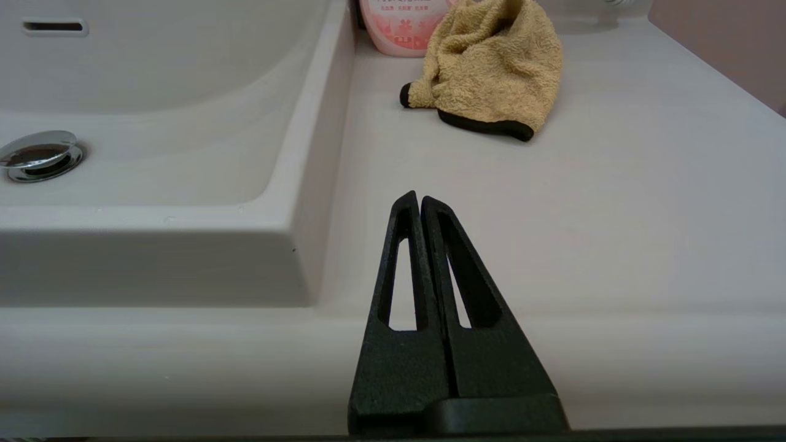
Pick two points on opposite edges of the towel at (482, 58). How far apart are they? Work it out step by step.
Actual size: about 12.2 cm
Edges: (430, 38), (558, 88)
Apparent size = sqrt((558 - 430)^2 + (88 - 38)^2) = 137 px
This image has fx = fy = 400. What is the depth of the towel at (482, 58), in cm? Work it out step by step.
Depth = focal length * actual size / apparent size = 400 * 12.2 / 137 = 35.6 cm
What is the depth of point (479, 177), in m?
0.278
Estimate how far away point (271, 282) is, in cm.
18.9
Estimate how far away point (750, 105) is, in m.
0.338
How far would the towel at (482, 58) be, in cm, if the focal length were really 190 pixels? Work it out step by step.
Depth = focal length * actual size / apparent size = 190 * 12.2 / 137 = 16.9 cm
